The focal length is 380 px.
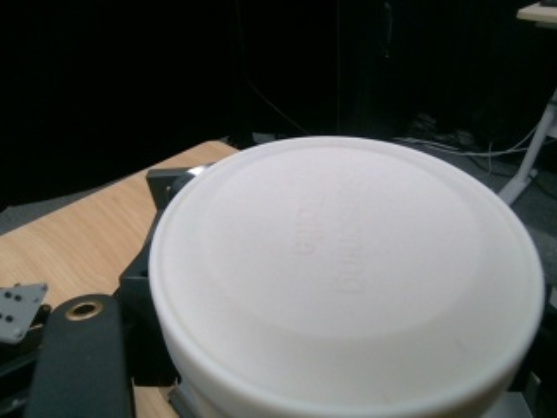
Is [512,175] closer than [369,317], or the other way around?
[369,317]

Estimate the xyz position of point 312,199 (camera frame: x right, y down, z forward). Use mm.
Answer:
(8, -2, 87)

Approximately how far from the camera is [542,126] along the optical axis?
5.393ft

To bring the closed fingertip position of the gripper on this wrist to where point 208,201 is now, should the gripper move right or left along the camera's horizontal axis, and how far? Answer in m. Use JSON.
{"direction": "left", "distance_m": 0.026}

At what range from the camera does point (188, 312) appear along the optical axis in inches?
2.60

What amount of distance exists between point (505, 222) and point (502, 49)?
2.149 meters

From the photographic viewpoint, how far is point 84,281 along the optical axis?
455 millimetres

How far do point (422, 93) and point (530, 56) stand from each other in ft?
1.778

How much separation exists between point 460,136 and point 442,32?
57.1 centimetres

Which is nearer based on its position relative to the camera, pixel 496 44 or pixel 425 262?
pixel 425 262

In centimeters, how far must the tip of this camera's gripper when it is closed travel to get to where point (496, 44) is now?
214.3

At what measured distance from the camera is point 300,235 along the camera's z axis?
0.260 feet

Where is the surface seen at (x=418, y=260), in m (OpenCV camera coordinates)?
(0.027, 0.010, 0.074)

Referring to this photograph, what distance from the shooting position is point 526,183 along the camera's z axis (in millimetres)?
1761

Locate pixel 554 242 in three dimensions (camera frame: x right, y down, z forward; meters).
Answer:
(1.117, 0.137, 1.506)

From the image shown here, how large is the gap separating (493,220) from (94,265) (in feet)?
1.598

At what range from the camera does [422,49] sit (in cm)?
193.8

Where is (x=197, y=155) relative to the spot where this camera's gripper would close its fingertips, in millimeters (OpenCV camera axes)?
(-158, -104, 583)

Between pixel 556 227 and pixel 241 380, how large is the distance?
1930mm

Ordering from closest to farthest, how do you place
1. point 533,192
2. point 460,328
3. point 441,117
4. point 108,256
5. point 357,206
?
point 460,328 → point 357,206 → point 108,256 → point 533,192 → point 441,117

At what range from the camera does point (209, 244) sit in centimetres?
7.7

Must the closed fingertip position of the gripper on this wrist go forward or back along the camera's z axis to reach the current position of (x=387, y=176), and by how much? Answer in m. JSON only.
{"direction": "back", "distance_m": 0.020}

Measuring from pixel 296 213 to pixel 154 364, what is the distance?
0.148 ft

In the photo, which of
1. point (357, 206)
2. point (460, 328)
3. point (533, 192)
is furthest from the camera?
point (533, 192)

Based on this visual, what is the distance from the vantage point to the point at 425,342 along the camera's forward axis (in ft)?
0.200

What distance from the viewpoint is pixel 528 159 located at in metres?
1.743
